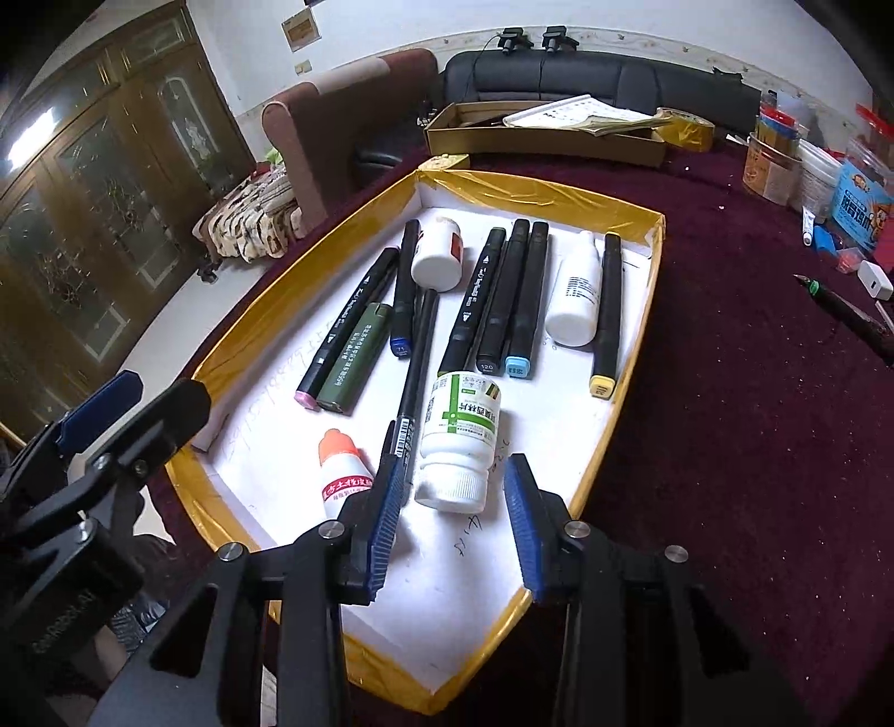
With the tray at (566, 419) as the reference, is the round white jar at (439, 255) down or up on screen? up
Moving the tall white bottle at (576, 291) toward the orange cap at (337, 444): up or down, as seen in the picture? down
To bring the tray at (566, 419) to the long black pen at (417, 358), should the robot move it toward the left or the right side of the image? left
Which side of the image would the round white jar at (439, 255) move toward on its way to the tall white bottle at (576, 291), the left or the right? right
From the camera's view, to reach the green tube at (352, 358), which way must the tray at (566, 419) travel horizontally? left
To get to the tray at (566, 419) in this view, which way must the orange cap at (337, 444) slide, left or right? right
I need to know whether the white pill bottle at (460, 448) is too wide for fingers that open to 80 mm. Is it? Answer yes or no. no
